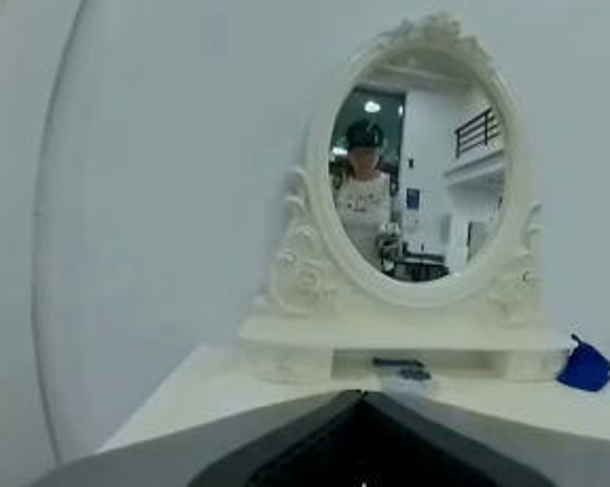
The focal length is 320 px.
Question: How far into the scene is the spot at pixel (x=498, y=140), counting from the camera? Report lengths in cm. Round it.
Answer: 69 cm

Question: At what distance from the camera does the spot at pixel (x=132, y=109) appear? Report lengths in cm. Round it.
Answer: 72 cm

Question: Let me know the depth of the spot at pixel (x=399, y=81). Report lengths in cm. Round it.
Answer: 69 cm

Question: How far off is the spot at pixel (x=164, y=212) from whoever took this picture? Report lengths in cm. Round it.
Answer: 73 cm

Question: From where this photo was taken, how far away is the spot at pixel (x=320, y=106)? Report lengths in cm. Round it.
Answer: 68 cm

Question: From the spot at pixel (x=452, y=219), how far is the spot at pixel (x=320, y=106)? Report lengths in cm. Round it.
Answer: 40 cm

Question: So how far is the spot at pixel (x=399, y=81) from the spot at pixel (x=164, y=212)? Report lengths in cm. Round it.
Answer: 63 cm

